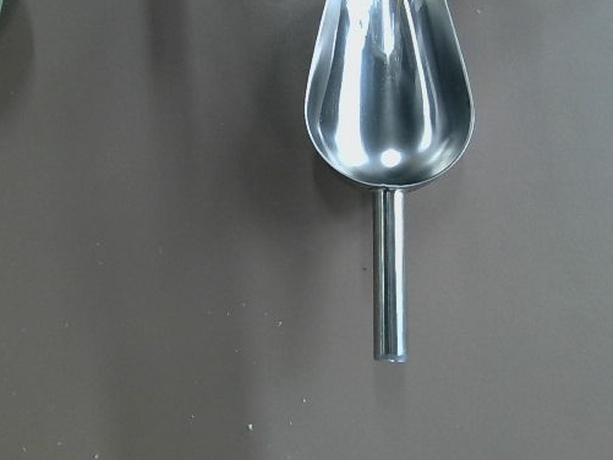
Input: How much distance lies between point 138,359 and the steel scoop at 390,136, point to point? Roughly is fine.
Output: approx 210 millimeters
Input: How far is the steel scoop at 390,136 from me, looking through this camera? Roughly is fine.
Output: Estimated at 339 millimeters.
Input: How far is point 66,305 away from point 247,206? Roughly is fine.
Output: Approximately 131 millimeters.
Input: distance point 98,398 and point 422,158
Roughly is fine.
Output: Around 249 millimeters.
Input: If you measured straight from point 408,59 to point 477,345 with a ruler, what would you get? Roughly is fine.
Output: I get 183 millimeters.
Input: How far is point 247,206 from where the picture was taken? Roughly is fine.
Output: It's roughly 364 millimeters from the lens.
